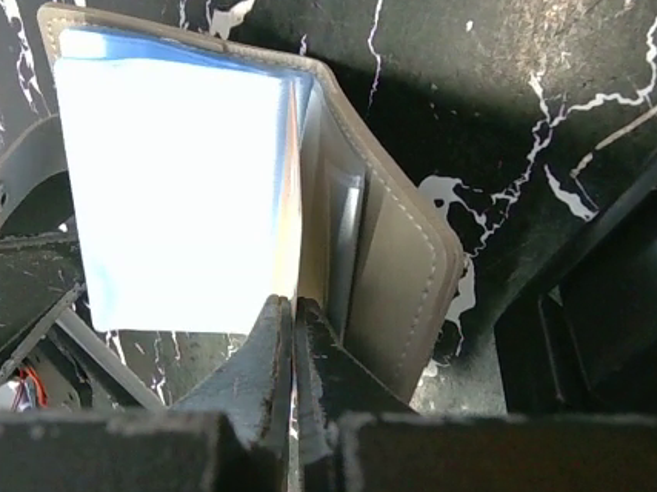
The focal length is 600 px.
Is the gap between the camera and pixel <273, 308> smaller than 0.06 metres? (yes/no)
No
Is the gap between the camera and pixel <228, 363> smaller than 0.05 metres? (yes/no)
No
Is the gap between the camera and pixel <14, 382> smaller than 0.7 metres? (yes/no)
Yes
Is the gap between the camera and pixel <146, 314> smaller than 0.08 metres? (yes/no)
No
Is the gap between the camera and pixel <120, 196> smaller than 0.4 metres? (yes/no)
Yes
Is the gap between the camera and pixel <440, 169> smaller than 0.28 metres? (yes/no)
Yes
